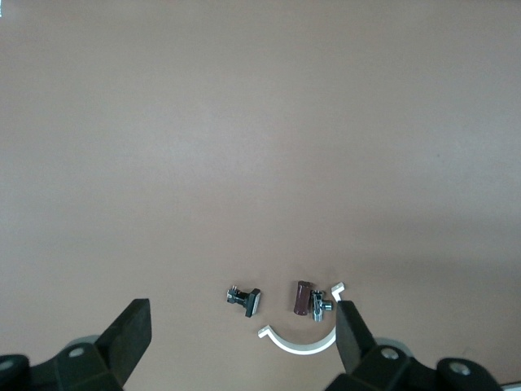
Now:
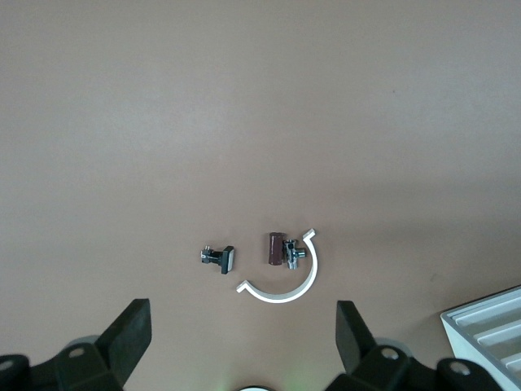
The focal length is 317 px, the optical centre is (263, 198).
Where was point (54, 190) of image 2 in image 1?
[96, 213]
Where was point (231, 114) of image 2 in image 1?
[274, 160]
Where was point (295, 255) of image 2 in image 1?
[322, 307]
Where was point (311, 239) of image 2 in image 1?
[339, 293]
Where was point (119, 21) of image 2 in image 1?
[179, 65]
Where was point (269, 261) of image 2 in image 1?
[294, 310]
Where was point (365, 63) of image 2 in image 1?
[412, 124]
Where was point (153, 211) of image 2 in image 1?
[186, 244]
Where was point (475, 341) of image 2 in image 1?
out of view
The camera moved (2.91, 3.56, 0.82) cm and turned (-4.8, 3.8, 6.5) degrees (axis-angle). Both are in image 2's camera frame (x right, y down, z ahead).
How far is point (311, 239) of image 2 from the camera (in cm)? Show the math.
Same point in image 1: (339, 293)
Lens distortion: small
With the camera's turn undone = (339, 293) rotated by (4.8, -3.8, -6.5) degrees = (324, 256)
Parallax in y = 256 - 239 = 17 px
Pixels from centre = 256 - 198 = 58 px
Depth = (focal length × move down - pixels from centre × move ahead) / parallax = (317 × 3.56 - 58 × 0.82) / 17 = (1128.52 - 47.56) / 17 = 1080.96 / 17 = 63.6 cm
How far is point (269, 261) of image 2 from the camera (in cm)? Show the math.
Same point in image 1: (294, 310)
Lens distortion: small
With the camera's turn undone = (294, 310) rotated by (4.8, -3.8, -6.5) degrees = (283, 278)
Parallax in y = 278 - 261 = 17 px
Pixels from centre = 278 - 198 = 80 px
Depth = (focal length × move down - pixels from centre × move ahead) / parallax = (317 × 3.56 - 80 × 0.82) / 17 = (1128.52 - 65.6) / 17 = 1062.92 / 17 = 62.5 cm
